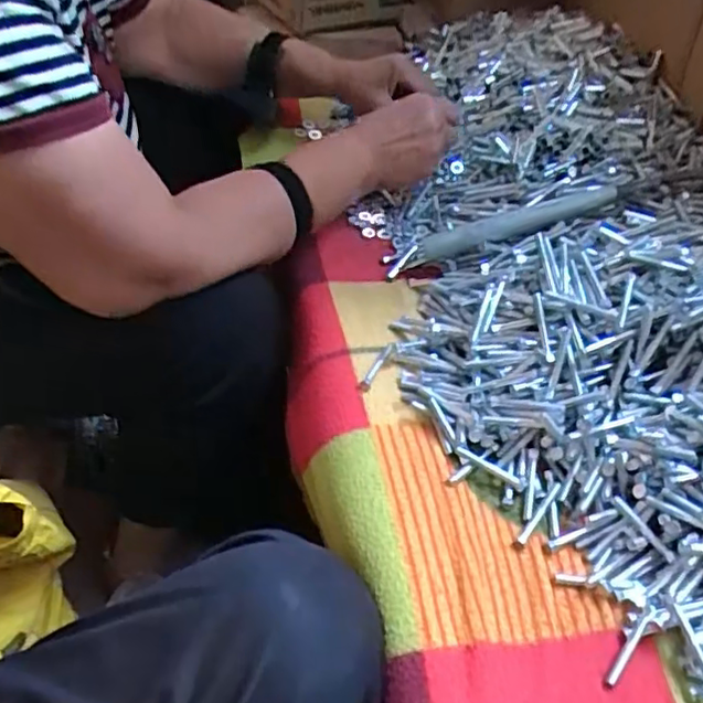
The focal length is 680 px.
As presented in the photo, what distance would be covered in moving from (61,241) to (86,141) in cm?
8.2

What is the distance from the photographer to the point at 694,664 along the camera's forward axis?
1.329ft

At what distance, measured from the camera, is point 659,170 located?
69.8 cm

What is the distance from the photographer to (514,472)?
514 millimetres

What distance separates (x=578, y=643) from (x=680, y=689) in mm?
65

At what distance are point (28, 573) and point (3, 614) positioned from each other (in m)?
0.04

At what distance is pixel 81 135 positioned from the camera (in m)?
0.48

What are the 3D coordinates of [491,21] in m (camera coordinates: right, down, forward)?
(0.185, -0.434, 0.896)

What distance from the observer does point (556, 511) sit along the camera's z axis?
48.6 centimetres

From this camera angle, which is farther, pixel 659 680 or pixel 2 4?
pixel 2 4

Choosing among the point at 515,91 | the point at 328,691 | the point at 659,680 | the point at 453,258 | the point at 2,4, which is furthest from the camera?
the point at 515,91

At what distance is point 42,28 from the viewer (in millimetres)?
472

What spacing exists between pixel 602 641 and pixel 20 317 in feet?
1.80

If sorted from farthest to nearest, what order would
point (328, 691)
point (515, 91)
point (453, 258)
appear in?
point (515, 91) → point (453, 258) → point (328, 691)

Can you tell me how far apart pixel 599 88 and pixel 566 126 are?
0.218 ft

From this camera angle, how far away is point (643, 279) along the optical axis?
537 millimetres

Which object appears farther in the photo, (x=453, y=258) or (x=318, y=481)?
(x=453, y=258)

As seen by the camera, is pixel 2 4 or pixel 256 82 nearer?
pixel 2 4

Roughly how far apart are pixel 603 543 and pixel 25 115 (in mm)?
494

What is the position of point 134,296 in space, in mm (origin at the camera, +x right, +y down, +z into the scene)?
(-177, -45, 560)

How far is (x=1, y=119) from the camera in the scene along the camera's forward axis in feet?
1.54

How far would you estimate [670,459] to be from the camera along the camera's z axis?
18.09 inches

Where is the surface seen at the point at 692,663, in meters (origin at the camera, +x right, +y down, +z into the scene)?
(0.211, 0.193, 0.407)
